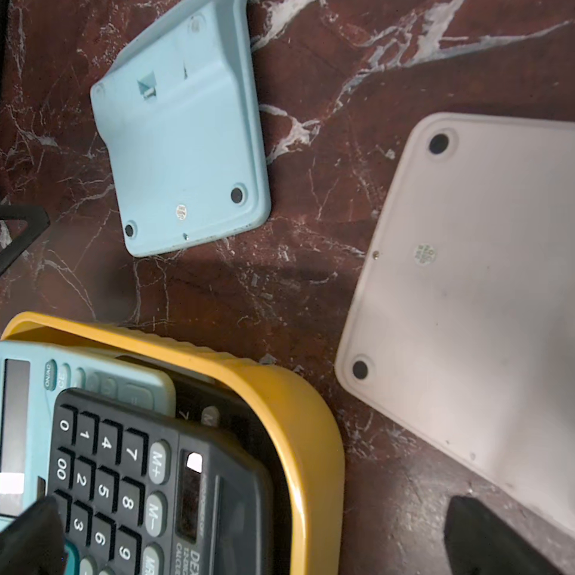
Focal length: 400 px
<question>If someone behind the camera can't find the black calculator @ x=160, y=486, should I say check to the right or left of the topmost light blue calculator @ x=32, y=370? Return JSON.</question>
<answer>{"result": "right"}</answer>
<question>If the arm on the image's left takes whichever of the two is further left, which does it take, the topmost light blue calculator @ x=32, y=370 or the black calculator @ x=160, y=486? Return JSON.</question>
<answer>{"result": "the topmost light blue calculator"}</answer>
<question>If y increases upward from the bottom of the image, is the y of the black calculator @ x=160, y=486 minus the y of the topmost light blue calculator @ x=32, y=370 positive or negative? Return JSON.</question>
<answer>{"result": "negative"}</answer>
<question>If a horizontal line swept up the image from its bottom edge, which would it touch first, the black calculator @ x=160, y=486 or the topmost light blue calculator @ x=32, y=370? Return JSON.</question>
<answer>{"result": "the black calculator"}</answer>
